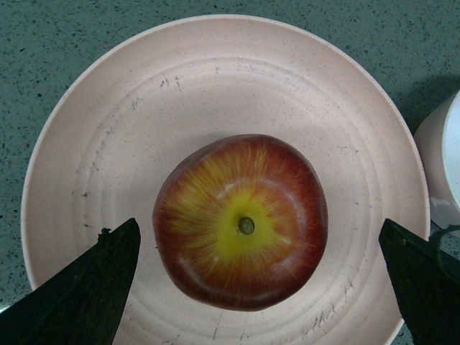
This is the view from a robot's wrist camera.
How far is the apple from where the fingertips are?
The gap between the jaw tips and the apple is about 11 mm.

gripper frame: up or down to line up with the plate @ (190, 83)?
For pointing at the plate @ (190, 83), the required vertical shift in the gripper frame is up.

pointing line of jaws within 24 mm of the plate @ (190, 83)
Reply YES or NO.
NO.

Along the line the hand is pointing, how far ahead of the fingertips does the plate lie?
Along the gripper's pointing direction, the plate lies ahead of the fingertips by 110 mm.

